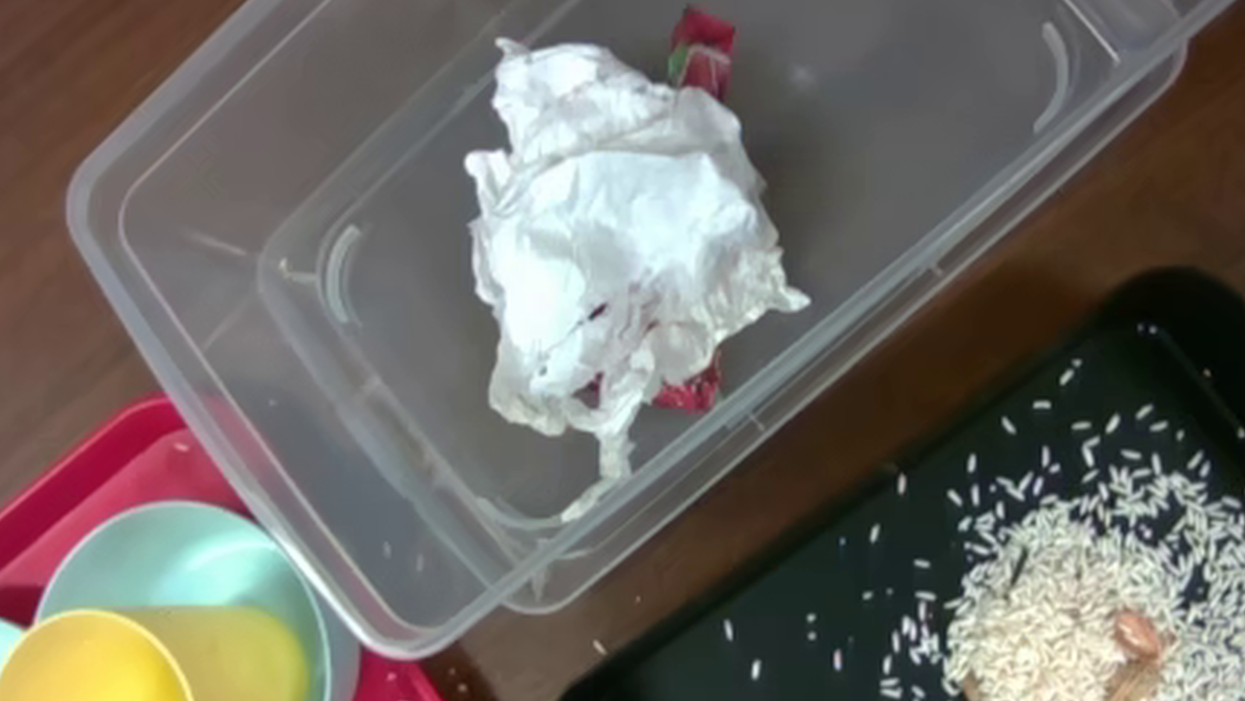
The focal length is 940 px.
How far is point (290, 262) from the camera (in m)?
0.371
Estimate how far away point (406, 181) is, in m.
0.369
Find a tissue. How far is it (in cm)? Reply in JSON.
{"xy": [623, 236], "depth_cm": 31.3}
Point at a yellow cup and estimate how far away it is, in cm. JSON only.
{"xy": [137, 676], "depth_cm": 32.7}
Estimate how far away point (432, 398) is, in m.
0.367
